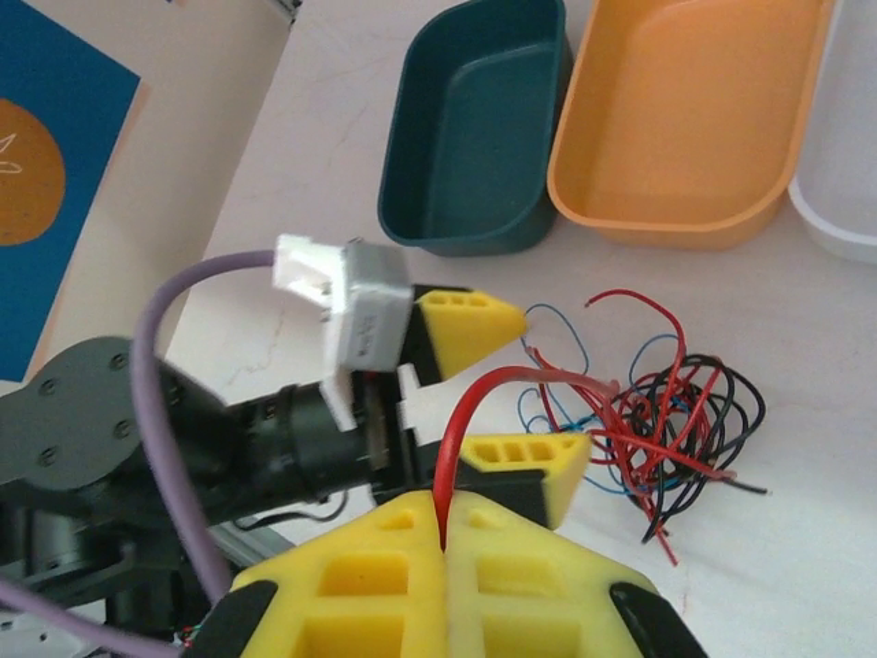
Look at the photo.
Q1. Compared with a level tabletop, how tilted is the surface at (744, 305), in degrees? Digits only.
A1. 0

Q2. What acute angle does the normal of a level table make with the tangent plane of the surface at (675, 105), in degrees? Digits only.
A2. 89

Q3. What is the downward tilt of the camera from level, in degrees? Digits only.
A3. 56

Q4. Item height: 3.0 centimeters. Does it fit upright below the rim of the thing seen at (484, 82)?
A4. Yes

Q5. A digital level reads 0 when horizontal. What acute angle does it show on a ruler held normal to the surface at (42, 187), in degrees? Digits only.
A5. 1

